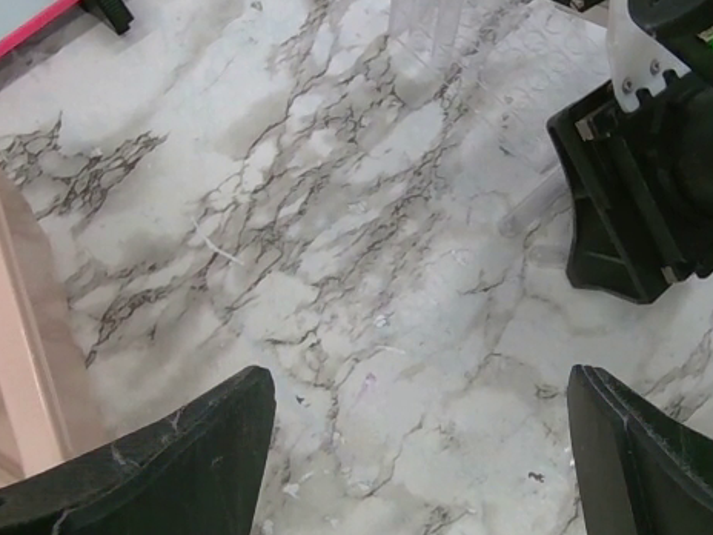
Query: I need the depth offset of the spot at pixel <83, 262> relative to the spot at pixel <709, 449>, please. Report lengths in cm. Tell me briefly.
Result: 29 centimetres behind.
Query: Straight-line distance, the spot at pixel <344, 19> to the spot at pixel <709, 449>? Report lengths in cm. Tell me briefly.
Result: approx 39 centimetres
Query: Measure how far the spot at pixel <601, 308> and the spot at pixel <466, 418> are from each other. Report lengths in cm. Tell me briefly.
Result: Best guess: 11 centimetres.
Query: The spot at pixel <466, 418> and the spot at pixel <344, 19>: which of them is farther from the lens? Tell me briefly.
Result: Looks like the spot at pixel <344, 19>.
Query: Tell me the distance from the viewpoint to the spot at pixel <25, 160>. Report lengths in cm. Tell me briefly.
Result: Depth: 40 centimetres.
Query: Straight-line distance, the spot at pixel <149, 137> to the spot at pixel <83, 262>? Report lengths in cm. Tell me briefly.
Result: Estimated: 8 centimetres.
